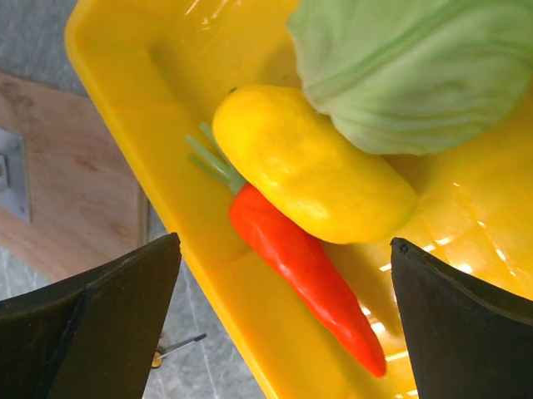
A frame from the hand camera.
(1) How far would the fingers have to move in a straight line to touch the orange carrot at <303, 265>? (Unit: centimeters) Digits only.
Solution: 6.9
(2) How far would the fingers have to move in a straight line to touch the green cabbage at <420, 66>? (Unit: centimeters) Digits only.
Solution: 8.3
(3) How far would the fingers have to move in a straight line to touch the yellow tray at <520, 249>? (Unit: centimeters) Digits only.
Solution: 13.2
